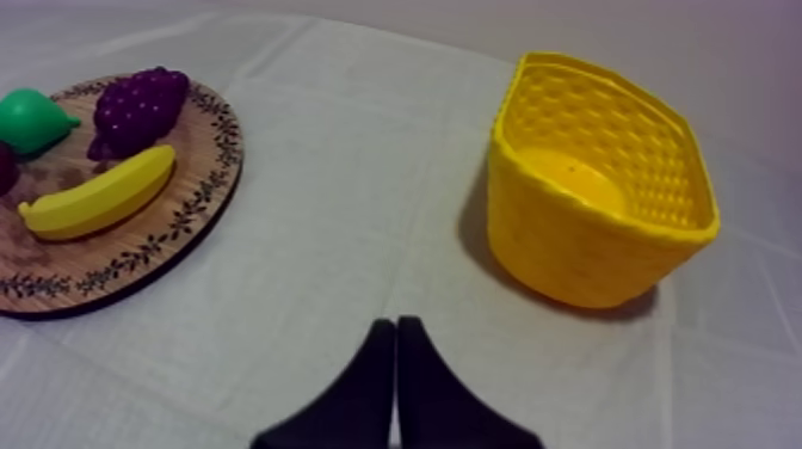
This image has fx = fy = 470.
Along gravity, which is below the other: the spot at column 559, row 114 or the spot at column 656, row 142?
the spot at column 559, row 114
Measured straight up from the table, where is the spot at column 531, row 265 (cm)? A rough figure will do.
approximately 3 cm
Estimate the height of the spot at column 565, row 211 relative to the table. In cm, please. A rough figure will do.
approximately 9 cm
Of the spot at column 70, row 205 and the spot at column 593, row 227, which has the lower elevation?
the spot at column 70, row 205
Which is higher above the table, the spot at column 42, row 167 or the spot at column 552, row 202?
the spot at column 552, row 202
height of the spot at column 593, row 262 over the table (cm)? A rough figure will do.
approximately 6 cm
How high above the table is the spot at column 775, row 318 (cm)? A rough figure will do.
approximately 0 cm
